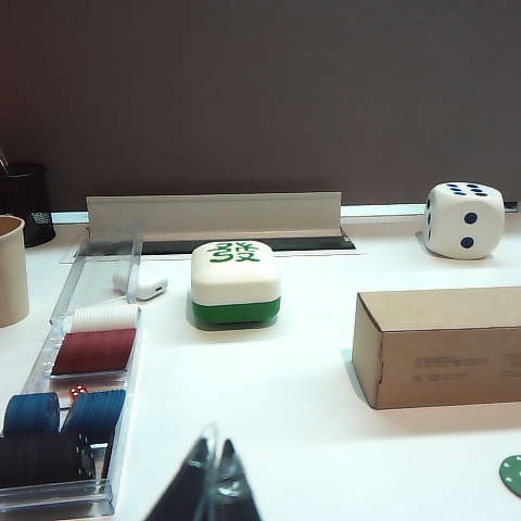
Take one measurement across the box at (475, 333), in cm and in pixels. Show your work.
True span ≈ 8.8 cm
Edge pixels: (474, 289), (478, 402)
Span in pixels = √((478 − 474)² + (402 − 289)²) = 113 px
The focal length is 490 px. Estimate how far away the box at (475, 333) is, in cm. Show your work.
Distance from the camera = focal length × true span / span in pixels = 490 × 8.8 / 113 = 38.2 cm
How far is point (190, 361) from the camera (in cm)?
42.2
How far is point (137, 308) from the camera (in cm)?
42.9
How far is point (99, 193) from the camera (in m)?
0.723
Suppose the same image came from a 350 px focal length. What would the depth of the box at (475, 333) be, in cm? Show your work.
Distance from the camera = focal length × true span / span in pixels = 350 × 8.8 / 113 = 27.3 cm
